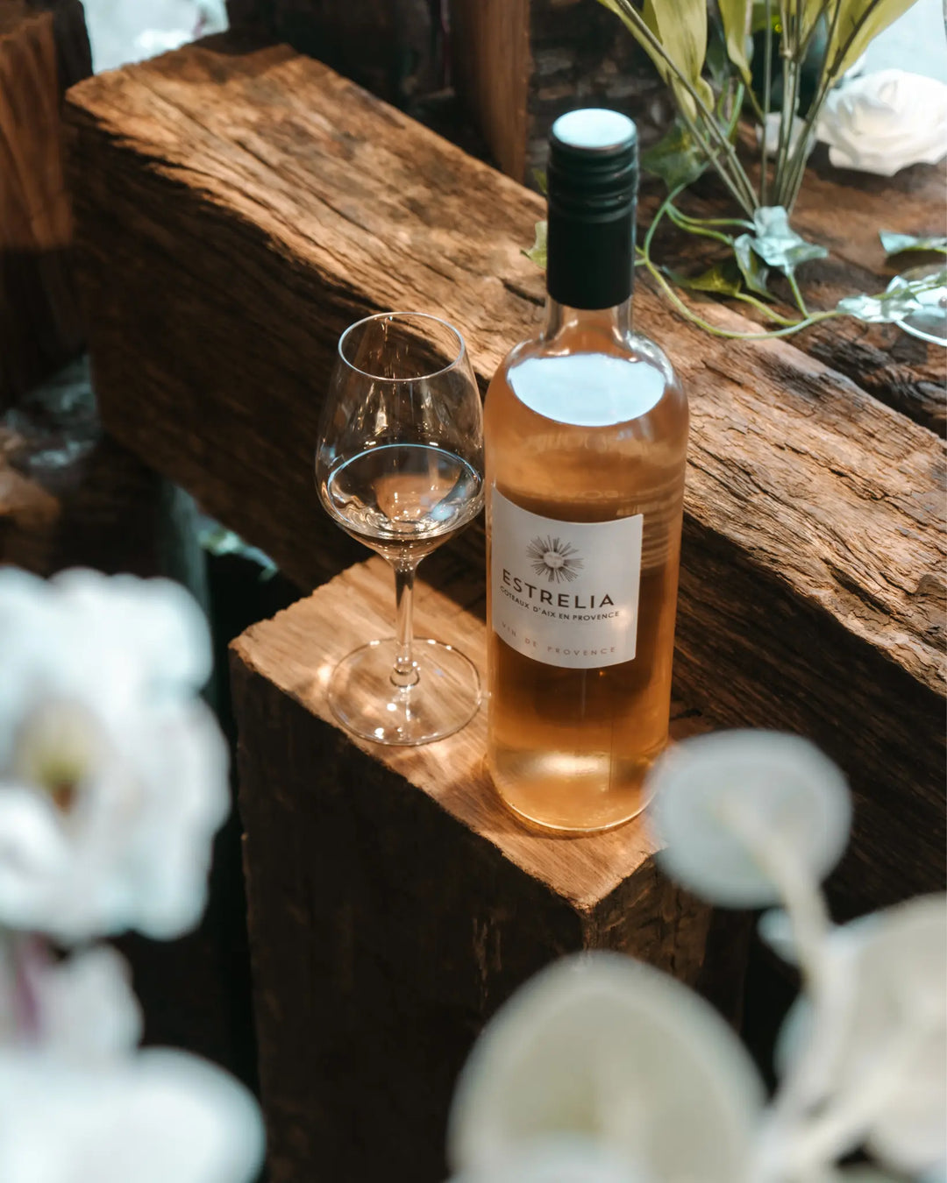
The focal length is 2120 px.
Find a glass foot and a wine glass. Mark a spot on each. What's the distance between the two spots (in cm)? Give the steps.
Glass foot: pixel (405, 703), depth: about 100.0 cm
Wine glass: pixel (402, 507), depth: about 93.6 cm
Difference in the image plane: about 9.0 cm
Depth difference = 100.0 - 93.6 = 6.4 cm
Distance = sqrt(difference in the image plane^2 + depth difference^2) = sqrt(9.0^2 + 6.4^2) = 11.0 cm
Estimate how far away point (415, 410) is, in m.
0.918
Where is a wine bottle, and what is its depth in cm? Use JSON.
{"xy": [585, 511], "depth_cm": 81.1}
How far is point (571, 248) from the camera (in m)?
0.716
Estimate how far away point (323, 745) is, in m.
1.015
